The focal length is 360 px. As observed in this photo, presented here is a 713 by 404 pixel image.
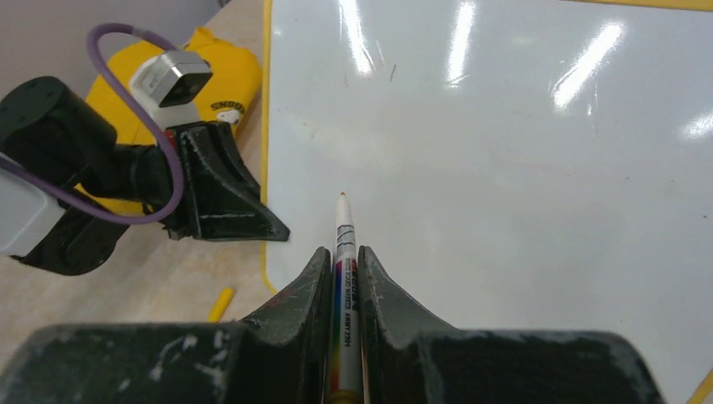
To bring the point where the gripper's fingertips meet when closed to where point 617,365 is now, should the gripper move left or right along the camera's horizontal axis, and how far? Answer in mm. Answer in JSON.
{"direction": "right", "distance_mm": 28}

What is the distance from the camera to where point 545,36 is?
203 millimetres

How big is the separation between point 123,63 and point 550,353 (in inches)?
26.33

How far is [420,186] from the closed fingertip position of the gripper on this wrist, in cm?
12.9

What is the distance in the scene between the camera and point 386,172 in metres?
0.269

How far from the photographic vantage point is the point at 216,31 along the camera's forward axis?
2.248 ft

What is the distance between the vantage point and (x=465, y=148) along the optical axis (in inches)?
9.50

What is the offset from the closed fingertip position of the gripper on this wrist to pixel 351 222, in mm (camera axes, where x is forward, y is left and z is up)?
(25, -1, 12)

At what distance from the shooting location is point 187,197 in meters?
0.305

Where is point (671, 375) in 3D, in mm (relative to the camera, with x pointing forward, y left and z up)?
(243, -213, -116)

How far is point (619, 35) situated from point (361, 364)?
0.212 metres

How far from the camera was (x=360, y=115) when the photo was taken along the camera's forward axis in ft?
0.854

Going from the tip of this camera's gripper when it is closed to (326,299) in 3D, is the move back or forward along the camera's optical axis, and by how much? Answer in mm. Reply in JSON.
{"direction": "back", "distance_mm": 45}

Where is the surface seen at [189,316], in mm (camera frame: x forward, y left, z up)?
(392, 182, -122)

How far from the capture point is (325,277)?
109 mm

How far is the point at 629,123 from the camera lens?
20.2 cm

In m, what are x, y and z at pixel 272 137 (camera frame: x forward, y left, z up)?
(0.295, 0.068, 0.054)

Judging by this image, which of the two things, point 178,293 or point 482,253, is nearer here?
point 482,253

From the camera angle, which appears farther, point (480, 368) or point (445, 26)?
point (445, 26)

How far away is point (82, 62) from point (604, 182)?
2.424ft

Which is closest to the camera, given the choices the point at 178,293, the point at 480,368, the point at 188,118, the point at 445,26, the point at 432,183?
the point at 480,368

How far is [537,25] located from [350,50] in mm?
115

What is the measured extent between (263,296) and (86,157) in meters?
0.207

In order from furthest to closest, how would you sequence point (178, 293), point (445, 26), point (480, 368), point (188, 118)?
point (178, 293)
point (188, 118)
point (445, 26)
point (480, 368)

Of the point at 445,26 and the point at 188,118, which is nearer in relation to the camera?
the point at 445,26

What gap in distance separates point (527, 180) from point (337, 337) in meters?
0.182

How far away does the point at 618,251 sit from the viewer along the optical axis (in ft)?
0.747
